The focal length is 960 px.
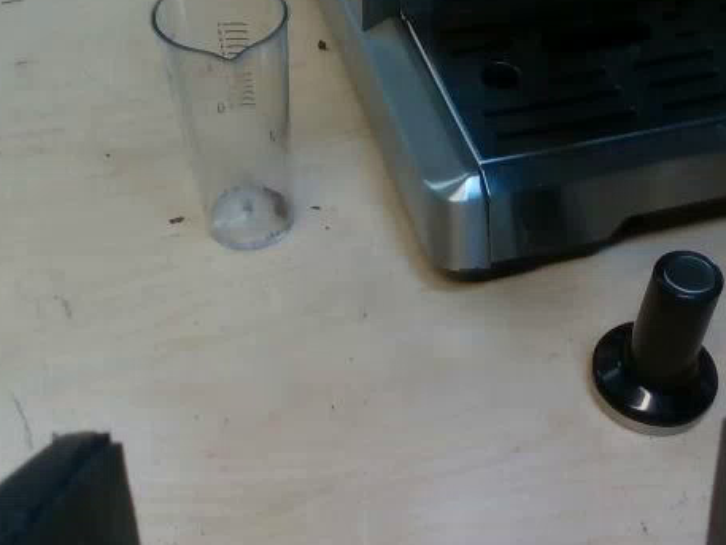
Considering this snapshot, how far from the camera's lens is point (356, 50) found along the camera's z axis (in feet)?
1.593

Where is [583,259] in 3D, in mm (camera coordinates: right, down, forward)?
(102, -6, 440)

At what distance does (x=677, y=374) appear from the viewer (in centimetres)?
37.0

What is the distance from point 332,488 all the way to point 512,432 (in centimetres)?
7.4

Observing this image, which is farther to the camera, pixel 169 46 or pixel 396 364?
pixel 396 364

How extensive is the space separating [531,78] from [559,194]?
67 mm

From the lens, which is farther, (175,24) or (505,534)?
(175,24)

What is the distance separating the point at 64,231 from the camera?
456 millimetres

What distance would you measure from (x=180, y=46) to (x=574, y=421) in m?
0.209

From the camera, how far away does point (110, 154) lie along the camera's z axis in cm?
49.0

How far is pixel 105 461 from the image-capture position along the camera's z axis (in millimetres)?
110

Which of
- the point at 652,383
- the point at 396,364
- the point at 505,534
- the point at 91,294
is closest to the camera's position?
the point at 505,534

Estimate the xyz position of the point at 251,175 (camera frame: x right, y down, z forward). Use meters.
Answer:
(-0.047, -0.041, 0.410)

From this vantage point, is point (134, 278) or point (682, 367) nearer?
point (682, 367)

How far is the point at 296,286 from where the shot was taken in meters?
0.431

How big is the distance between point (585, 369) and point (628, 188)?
0.265 ft

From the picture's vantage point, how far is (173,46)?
1.176ft

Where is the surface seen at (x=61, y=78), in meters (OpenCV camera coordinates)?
(-0.163, -0.105, 0.531)

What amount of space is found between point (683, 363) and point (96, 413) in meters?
0.231

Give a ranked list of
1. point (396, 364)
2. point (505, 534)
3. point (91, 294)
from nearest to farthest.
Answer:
point (505, 534) → point (396, 364) → point (91, 294)

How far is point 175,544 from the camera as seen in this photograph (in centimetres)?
35.2

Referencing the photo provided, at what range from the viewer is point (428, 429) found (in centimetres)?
38.1

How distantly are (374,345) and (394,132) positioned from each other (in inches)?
3.86
